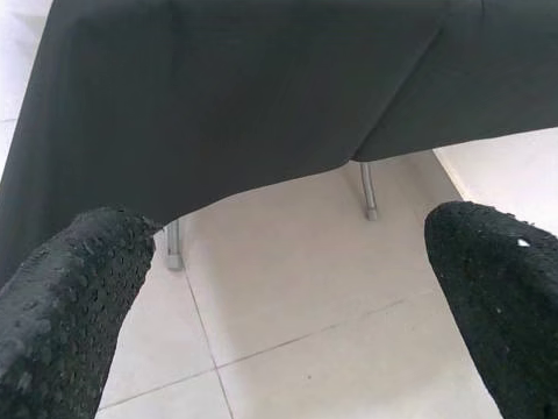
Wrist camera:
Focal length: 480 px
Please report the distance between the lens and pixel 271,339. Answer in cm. 90.3 cm.
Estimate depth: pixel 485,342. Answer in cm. 8.4 cm.
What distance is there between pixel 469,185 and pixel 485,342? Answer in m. 1.159 m.
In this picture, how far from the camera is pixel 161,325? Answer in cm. 83.7 cm.
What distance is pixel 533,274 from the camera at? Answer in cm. 7.2 cm.
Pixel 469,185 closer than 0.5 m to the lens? No.
